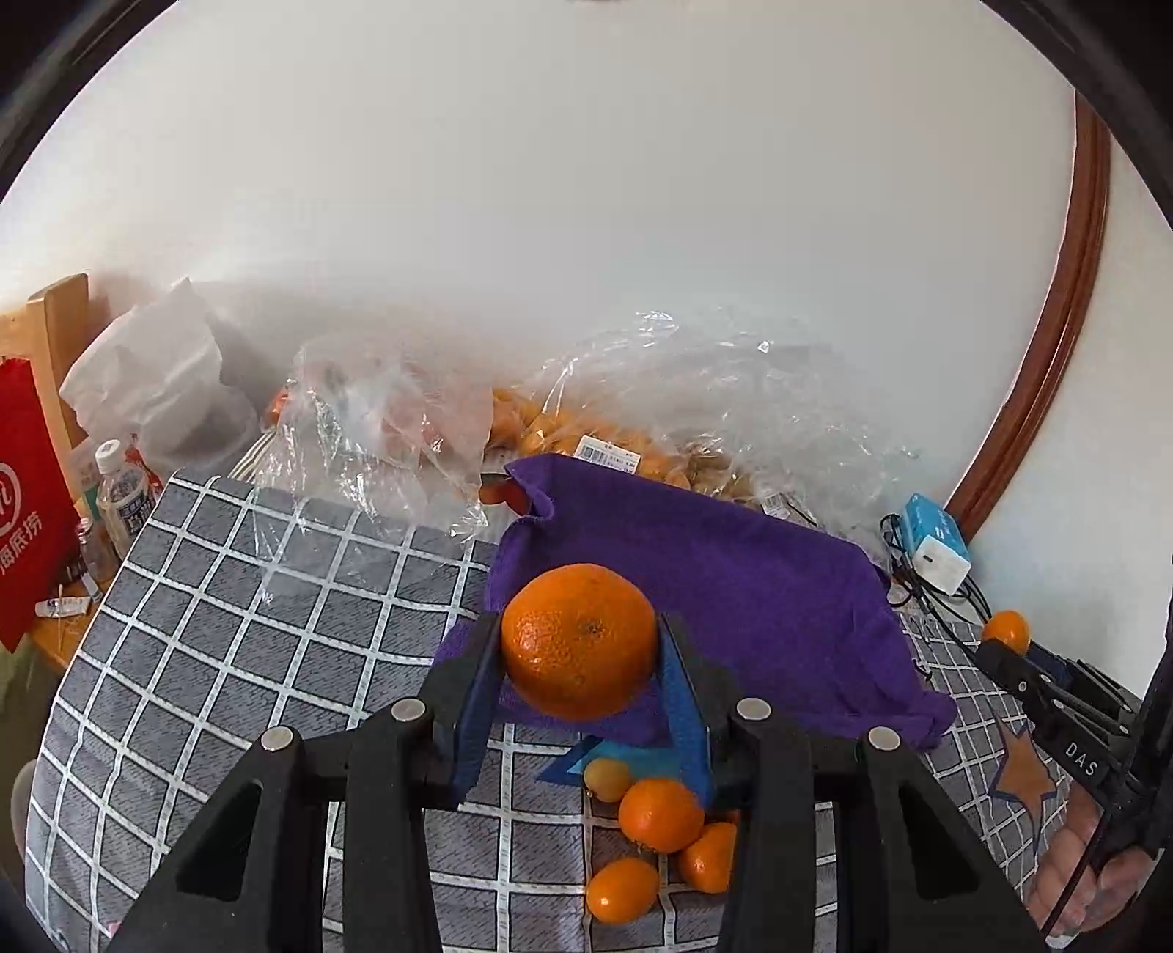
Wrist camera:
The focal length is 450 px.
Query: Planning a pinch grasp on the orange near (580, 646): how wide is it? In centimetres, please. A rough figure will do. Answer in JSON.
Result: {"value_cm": 4}
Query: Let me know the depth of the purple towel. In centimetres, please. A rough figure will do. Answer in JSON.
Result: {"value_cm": 35}
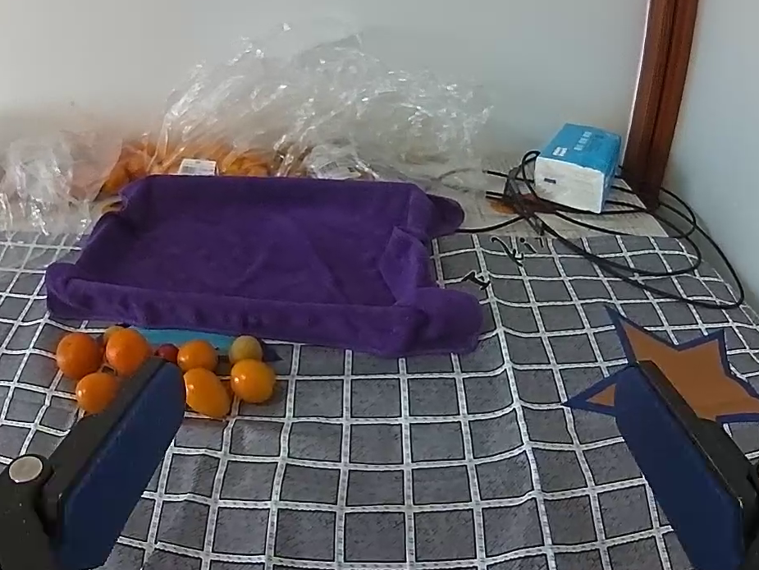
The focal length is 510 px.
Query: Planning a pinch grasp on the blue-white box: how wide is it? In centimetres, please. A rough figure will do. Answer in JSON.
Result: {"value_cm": 10}
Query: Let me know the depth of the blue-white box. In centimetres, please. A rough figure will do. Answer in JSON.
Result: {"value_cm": 58}
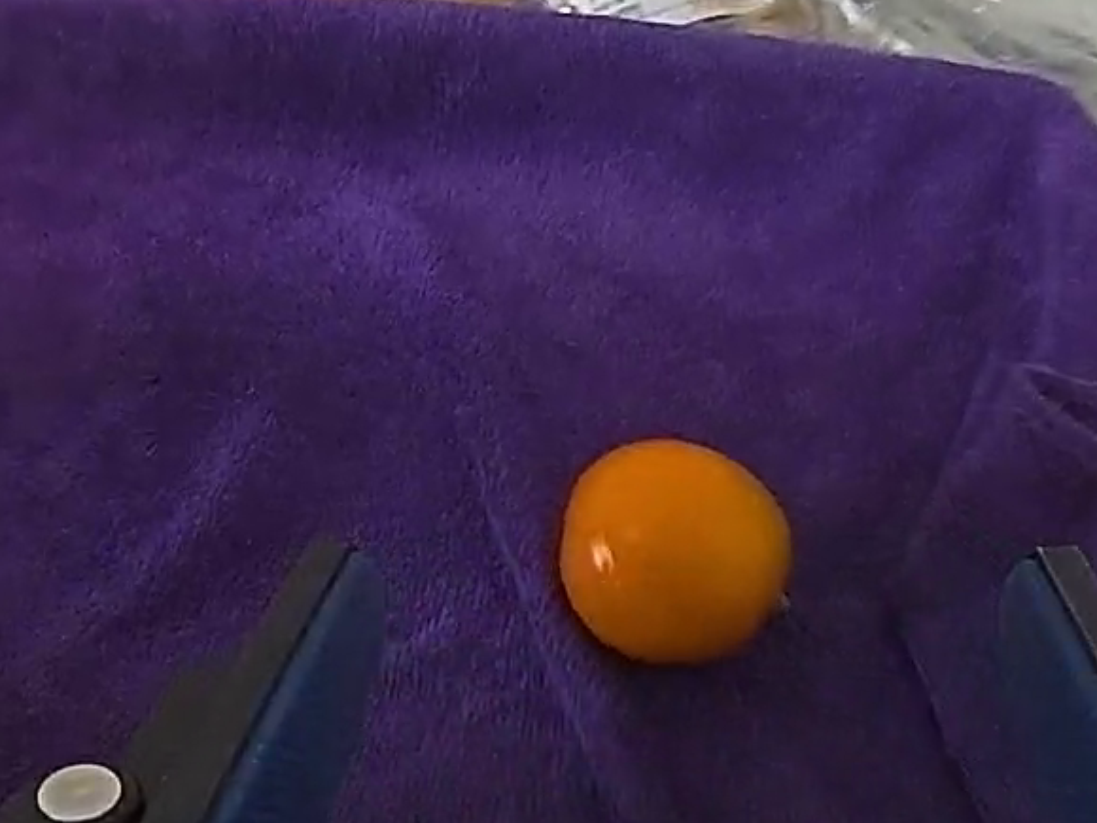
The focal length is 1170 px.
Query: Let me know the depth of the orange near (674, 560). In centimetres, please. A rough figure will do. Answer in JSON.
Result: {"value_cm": 16}
